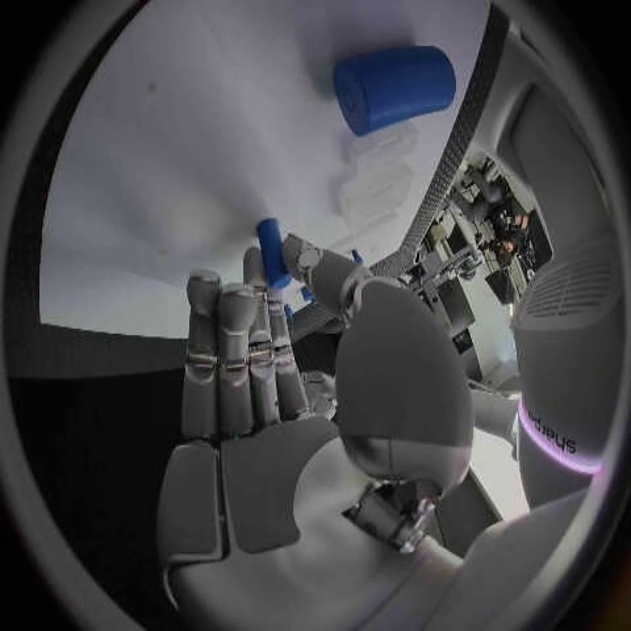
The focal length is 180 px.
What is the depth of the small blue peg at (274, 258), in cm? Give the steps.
Physical size ≈ 4.1 cm
Opposite edges: (265, 220), (281, 288)
Size in pixels = sqrt((281 - 265)^2 + (288 - 220)^2) = 70 px
Distance = focal length * physical size / size in pixels = 180 * 4.1 / 70 = 10.5 cm
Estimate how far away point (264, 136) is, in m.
0.07
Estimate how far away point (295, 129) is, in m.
0.07
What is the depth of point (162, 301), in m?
0.13
